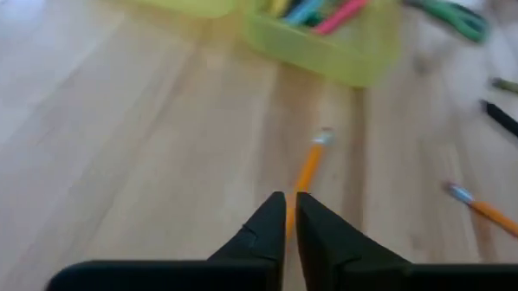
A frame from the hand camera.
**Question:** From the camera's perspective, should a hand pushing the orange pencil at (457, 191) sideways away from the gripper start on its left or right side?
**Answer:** Left.

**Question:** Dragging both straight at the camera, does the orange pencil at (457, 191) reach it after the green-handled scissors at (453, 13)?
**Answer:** No.

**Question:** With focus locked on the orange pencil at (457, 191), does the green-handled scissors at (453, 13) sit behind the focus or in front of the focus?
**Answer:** Behind the focus.

